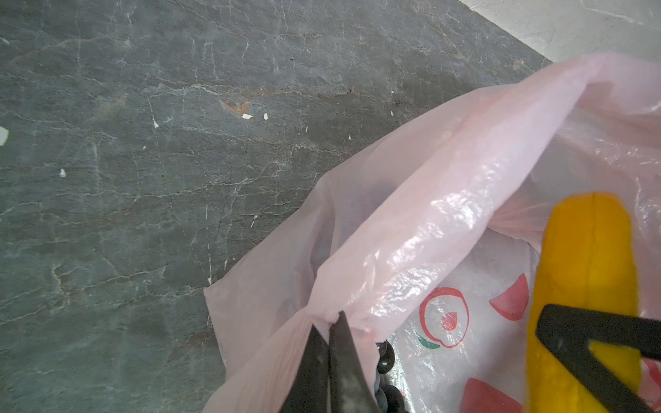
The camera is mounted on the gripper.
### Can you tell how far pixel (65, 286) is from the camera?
12.1 centimeters from the camera.

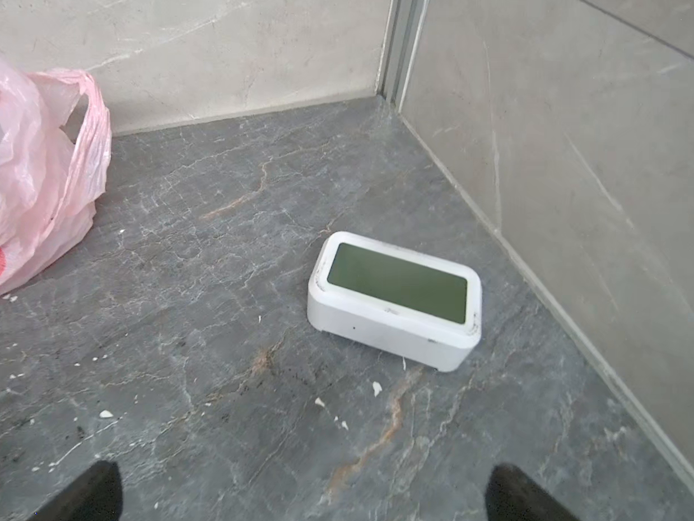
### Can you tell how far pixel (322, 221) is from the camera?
40.6 centimeters from the camera.

